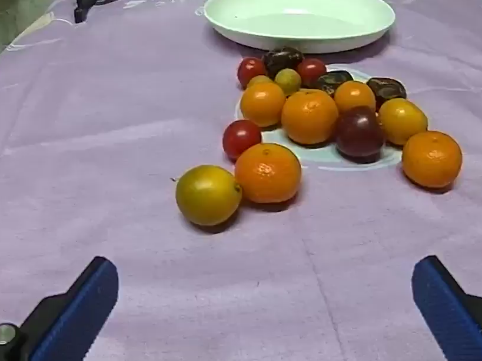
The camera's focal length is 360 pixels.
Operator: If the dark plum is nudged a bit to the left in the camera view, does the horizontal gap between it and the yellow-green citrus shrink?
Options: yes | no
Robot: yes
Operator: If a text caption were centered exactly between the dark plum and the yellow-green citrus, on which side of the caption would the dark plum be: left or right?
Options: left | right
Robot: right
